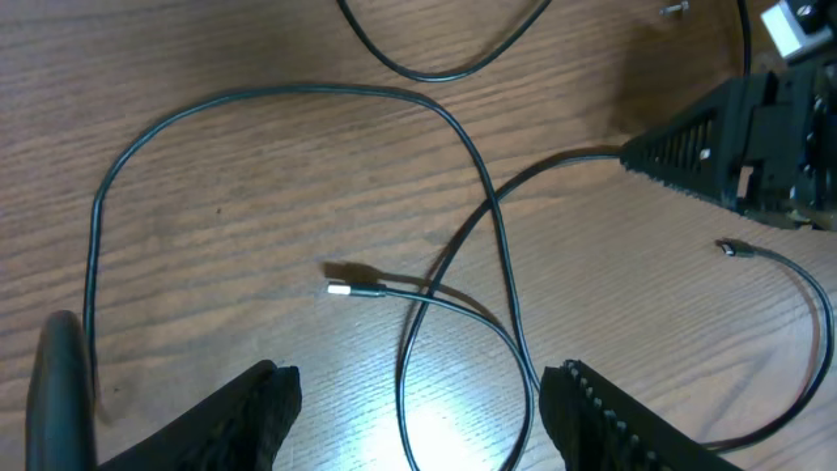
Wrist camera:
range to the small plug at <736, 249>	33.3 cm
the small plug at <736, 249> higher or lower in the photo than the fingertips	higher
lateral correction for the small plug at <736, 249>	right
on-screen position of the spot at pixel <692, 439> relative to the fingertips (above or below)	below
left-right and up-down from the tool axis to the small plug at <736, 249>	right 25.0 cm, then down 8.4 cm
